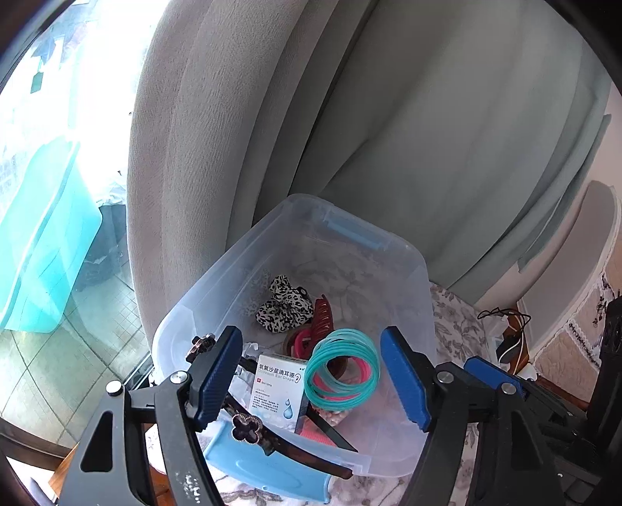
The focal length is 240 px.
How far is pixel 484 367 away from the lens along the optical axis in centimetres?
13.3

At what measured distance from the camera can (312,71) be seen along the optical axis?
0.303 m

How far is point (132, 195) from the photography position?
14.8cm

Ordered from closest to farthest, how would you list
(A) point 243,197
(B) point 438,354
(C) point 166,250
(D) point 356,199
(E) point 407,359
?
(E) point 407,359
(C) point 166,250
(A) point 243,197
(B) point 438,354
(D) point 356,199

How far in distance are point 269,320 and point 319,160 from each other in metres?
0.328

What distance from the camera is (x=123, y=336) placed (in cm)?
68.5

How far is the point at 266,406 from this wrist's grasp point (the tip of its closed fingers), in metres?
0.118

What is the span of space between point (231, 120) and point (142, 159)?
0.242 ft

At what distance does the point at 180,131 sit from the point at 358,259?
303 mm

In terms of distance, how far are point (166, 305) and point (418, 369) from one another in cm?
25.2

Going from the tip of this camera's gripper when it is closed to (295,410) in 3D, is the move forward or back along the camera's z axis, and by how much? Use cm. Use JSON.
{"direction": "forward", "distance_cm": 5.7}

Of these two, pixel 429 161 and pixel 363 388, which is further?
pixel 429 161

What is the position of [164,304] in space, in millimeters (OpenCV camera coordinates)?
(-163, 42, 229)

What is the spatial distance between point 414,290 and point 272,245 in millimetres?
198

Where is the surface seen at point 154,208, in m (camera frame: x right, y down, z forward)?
(-0.127, -0.048, 0.162)

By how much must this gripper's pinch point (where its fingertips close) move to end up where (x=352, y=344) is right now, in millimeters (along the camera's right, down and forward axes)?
(36, 30, 62)

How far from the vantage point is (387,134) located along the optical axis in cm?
38.0

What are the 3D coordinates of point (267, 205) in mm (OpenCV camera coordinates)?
(-94, -136, 511)

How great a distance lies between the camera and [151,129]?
12.1cm

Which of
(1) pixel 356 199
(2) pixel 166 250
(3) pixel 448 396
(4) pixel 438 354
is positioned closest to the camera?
(3) pixel 448 396

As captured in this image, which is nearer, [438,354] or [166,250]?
[166,250]

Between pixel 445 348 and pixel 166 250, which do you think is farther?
pixel 445 348

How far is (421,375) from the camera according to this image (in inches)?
3.02

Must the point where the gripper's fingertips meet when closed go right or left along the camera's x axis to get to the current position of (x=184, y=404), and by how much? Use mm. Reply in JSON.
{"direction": "left", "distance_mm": 43}

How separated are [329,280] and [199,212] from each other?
34.4cm

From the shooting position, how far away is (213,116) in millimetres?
129

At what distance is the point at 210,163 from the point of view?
153 mm
